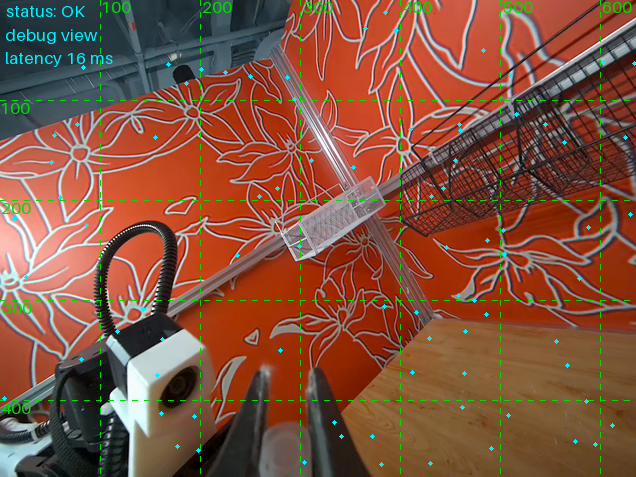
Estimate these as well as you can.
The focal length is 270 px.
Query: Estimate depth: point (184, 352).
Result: approximately 12.0cm
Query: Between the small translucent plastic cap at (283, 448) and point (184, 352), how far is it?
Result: approximately 7.5cm
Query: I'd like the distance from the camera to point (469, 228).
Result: approximately 66.2cm
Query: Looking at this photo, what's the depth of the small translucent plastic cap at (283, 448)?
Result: approximately 6.8cm
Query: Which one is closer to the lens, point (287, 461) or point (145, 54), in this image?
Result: point (287, 461)
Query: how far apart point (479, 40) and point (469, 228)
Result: approximately 35.2cm
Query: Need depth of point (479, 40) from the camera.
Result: approximately 47.7cm
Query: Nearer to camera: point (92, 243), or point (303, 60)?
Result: point (92, 243)
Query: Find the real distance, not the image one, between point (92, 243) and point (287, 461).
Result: approximately 72.2cm
